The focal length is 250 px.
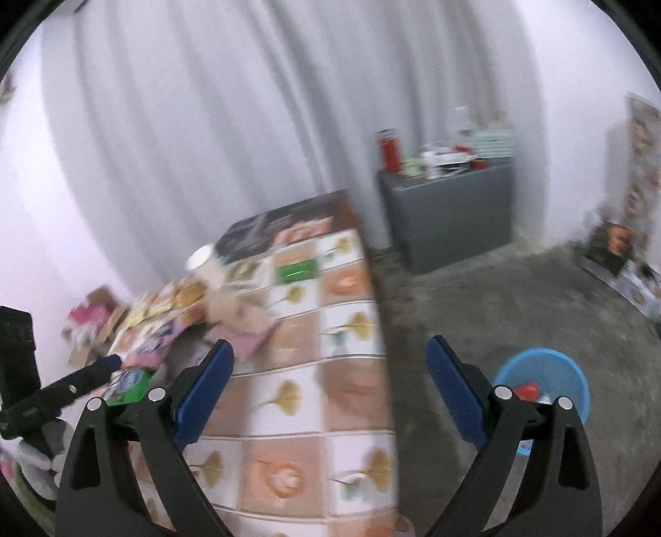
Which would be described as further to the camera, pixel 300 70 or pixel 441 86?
pixel 441 86

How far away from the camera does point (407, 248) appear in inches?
39.94

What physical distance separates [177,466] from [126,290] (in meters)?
1.47

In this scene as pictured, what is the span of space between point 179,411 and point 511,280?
113.4cm

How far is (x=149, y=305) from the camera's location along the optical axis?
22.23 inches

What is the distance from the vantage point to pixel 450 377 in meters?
0.09

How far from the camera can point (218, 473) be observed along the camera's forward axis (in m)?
0.21

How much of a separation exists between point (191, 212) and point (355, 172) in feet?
2.76

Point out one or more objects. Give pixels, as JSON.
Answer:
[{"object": "blue bin", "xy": [550, 372]}]

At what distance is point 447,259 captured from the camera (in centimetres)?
103.0

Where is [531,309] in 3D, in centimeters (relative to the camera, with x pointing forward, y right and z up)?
(71.5, 75.6, -13.3)

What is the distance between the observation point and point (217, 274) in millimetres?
526

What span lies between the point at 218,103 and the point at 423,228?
1048 mm

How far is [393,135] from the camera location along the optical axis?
947 millimetres

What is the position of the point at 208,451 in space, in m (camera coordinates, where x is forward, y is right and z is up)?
(0.235, -0.149, -0.223)

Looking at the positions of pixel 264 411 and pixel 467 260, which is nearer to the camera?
pixel 264 411

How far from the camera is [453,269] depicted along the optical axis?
3.360ft

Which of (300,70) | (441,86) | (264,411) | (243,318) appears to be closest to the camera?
(264,411)
